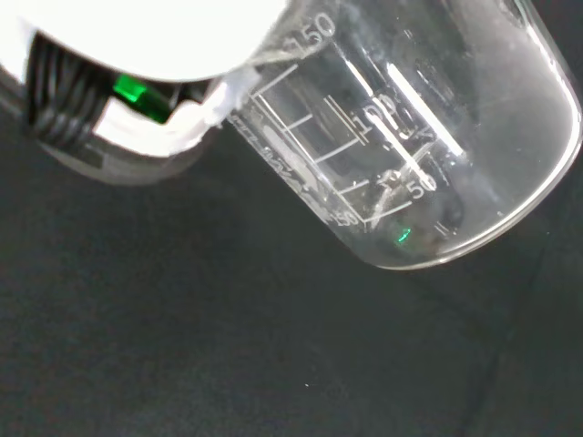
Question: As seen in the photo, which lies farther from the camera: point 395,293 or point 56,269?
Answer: Point 395,293

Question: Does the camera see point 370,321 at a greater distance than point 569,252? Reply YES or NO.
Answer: NO

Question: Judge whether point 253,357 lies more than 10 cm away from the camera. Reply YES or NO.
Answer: YES

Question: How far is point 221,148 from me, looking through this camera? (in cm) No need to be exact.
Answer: 26 cm

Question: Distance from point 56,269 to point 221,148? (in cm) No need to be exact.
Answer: 9 cm

